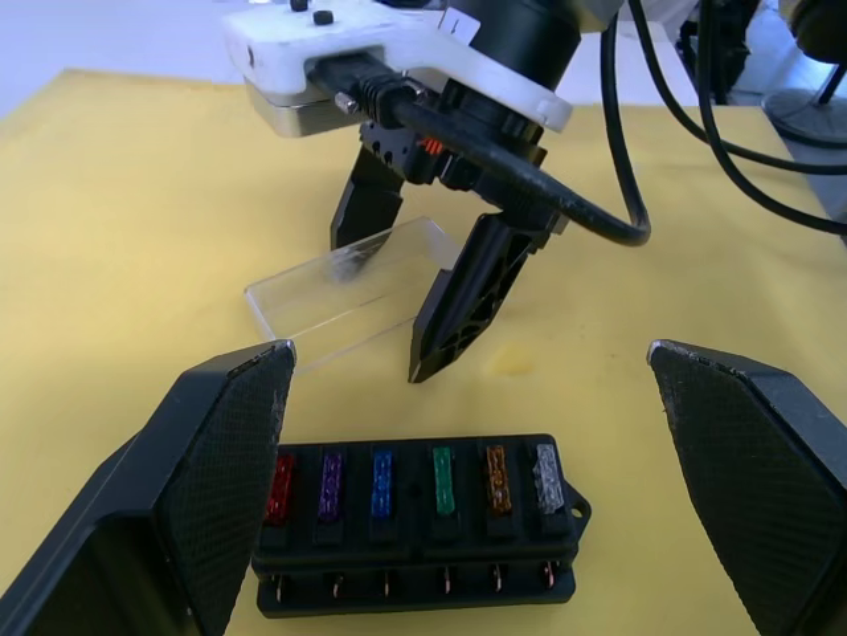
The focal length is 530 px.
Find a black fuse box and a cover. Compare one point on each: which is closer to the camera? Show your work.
Black fuse box: at (420, 524), depth: about 15.4 cm
Cover: at (350, 290), depth: about 25.1 cm
Comparison: 15.4 < 25.1
Closer to the camera: black fuse box
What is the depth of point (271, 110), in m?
0.164
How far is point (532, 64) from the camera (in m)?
0.174
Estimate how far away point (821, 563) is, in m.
0.060
